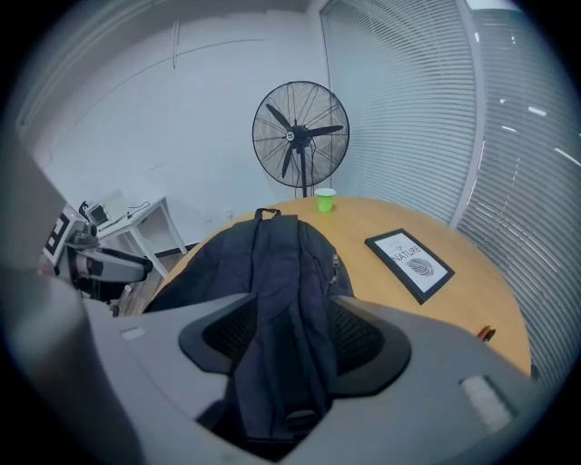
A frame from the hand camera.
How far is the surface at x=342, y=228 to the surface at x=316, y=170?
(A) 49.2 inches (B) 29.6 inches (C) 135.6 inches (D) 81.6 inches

B

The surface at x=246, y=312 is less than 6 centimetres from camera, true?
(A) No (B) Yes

A

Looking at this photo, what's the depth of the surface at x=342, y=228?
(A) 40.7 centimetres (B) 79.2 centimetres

A

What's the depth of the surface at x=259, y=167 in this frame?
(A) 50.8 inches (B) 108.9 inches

A

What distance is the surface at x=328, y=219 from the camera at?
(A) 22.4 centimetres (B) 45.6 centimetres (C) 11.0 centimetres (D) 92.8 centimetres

B

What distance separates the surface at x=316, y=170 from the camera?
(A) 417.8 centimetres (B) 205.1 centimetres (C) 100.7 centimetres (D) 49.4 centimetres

C

